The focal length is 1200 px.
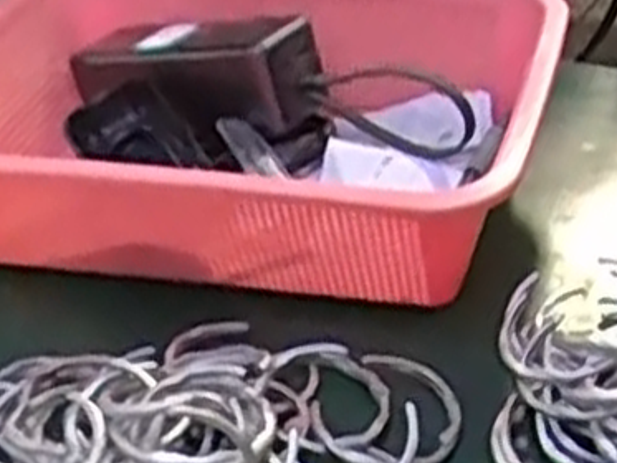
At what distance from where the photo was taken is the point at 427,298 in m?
0.53

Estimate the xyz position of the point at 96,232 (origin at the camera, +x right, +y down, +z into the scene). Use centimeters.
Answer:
(-9.2, 0.1, 55.2)

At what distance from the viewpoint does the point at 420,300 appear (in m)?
0.53

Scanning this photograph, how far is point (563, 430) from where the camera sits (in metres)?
0.46

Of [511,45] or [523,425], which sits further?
[511,45]

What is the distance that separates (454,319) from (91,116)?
0.748 feet

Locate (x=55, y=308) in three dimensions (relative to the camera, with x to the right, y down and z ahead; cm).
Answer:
(-11.8, 3.7, 59.1)

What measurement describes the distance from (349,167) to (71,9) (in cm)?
18.9

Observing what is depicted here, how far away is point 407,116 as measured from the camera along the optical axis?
0.63m

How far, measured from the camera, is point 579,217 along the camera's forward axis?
58.0 cm

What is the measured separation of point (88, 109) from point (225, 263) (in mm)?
145

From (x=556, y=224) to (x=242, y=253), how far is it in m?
0.15

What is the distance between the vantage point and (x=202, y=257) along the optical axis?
548 mm

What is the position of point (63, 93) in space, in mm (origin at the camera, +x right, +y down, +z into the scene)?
(-130, -74, 684)

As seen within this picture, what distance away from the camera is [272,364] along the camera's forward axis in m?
0.47

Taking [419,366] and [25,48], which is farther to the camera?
[25,48]

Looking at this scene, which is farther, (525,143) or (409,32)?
(409,32)

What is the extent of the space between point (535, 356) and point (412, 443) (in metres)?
0.07

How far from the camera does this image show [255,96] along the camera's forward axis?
601 millimetres

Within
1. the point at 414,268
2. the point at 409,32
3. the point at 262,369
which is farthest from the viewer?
the point at 409,32

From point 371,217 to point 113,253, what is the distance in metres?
0.14

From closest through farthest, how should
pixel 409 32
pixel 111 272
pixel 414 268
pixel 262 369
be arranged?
pixel 262 369
pixel 414 268
pixel 111 272
pixel 409 32

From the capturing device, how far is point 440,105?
0.61 metres
